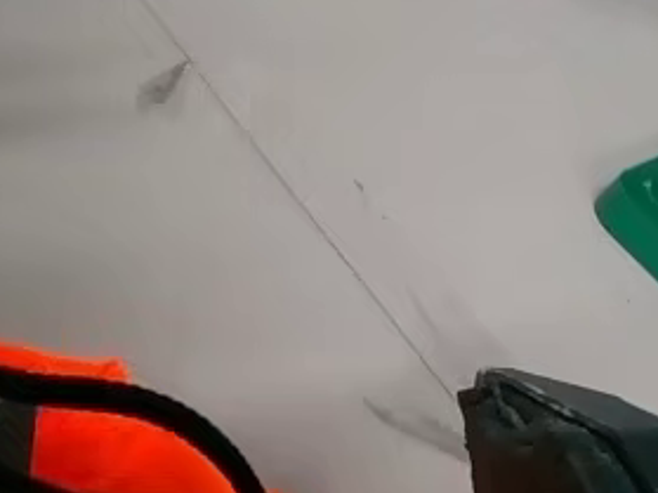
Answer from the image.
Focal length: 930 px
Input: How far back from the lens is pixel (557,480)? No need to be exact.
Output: Approximately 8 cm.
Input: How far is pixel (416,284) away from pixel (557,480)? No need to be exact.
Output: Approximately 20 cm.
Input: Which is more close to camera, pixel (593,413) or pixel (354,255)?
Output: Pixel (593,413).
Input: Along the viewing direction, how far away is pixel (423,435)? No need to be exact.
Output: Approximately 24 cm.
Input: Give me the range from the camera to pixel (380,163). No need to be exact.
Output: Approximately 32 cm.
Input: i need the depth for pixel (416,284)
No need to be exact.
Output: Approximately 28 cm.
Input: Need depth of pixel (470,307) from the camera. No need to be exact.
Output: Approximately 29 cm.
